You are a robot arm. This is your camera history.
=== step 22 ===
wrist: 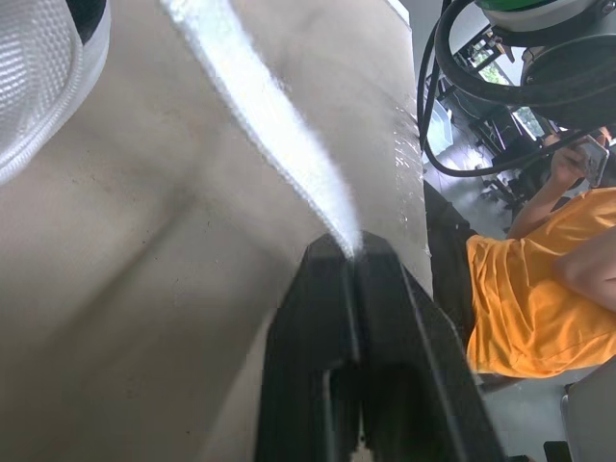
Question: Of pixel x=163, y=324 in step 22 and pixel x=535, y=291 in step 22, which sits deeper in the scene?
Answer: pixel x=535, y=291 in step 22

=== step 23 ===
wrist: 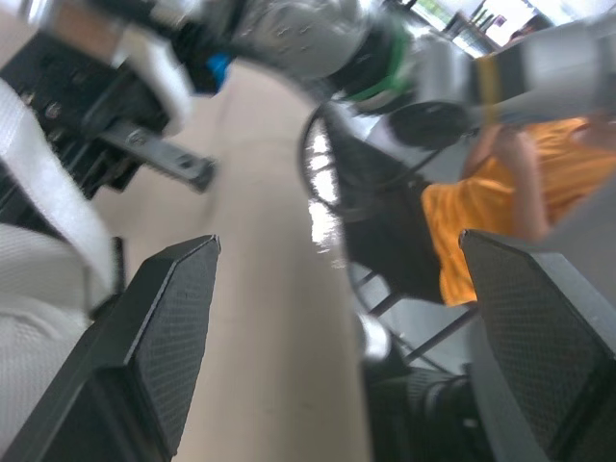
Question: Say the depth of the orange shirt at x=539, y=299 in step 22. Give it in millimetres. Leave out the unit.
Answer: 846

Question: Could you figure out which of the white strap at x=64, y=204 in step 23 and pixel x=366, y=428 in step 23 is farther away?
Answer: pixel x=366, y=428 in step 23

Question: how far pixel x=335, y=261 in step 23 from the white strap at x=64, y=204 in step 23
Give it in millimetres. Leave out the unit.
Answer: 207

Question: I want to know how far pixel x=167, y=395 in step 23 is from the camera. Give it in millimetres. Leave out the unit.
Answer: 67

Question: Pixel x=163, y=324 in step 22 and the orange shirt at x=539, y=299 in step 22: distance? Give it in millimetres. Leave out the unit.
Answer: 947

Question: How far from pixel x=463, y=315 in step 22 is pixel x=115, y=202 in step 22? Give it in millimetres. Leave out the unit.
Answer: 863

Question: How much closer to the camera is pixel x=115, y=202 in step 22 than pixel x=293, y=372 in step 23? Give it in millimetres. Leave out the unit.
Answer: 117

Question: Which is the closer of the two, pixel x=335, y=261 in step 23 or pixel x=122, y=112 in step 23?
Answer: pixel x=122, y=112 in step 23

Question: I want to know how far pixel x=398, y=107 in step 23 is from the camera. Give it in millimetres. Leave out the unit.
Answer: 266

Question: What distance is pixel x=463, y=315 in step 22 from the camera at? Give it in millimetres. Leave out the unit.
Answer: 841

